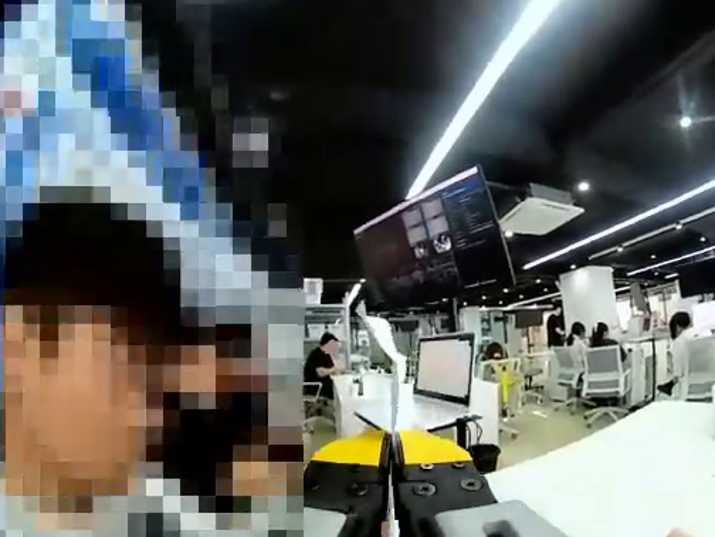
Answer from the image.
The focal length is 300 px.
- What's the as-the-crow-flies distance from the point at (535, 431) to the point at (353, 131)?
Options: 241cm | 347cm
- 347cm
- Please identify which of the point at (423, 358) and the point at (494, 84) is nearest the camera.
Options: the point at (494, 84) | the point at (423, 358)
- the point at (423, 358)
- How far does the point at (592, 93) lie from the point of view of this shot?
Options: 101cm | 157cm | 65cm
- 157cm
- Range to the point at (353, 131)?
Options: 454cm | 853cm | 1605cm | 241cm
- 241cm
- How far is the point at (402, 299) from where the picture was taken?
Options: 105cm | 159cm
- 105cm
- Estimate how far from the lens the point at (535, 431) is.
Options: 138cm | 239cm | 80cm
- 239cm
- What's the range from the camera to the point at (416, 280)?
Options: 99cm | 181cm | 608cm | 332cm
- 99cm
